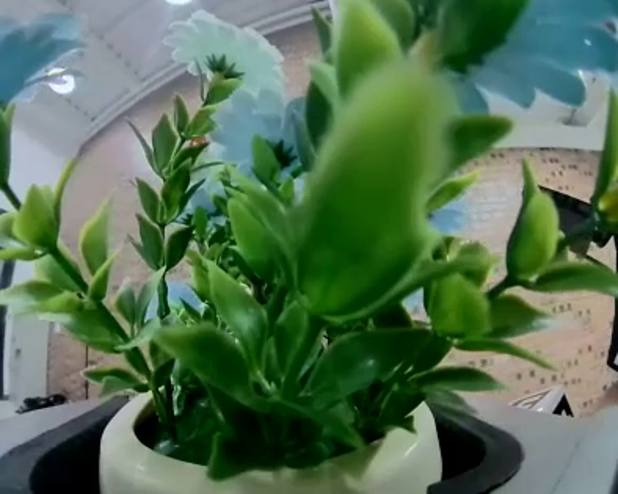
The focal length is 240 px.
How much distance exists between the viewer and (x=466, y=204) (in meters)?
1.586

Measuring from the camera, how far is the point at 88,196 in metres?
2.816

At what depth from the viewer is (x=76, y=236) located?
2.569 meters

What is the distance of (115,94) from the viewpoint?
362.4cm

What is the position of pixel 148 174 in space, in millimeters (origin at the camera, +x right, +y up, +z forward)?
(-1928, 956, 2493)

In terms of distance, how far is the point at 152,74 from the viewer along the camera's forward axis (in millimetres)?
3526

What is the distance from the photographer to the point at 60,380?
1.763 m

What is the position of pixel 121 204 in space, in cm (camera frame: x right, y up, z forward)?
(-232.4, 61.7, 244.5)

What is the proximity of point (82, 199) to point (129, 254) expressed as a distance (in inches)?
83.32

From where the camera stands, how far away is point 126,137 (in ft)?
10.095

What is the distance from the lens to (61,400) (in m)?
1.509

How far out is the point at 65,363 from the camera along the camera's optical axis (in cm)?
183.4

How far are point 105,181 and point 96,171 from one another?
2.055 ft

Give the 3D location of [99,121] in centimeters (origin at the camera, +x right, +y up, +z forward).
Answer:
(-427.4, 290.5, 367.3)
